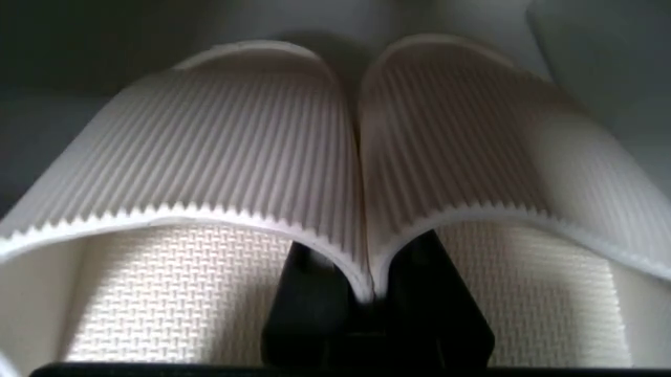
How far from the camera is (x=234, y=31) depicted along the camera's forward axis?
249mm

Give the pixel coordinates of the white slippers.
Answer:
(241,136)

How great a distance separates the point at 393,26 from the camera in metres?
0.250

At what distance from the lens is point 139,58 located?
0.815 feet
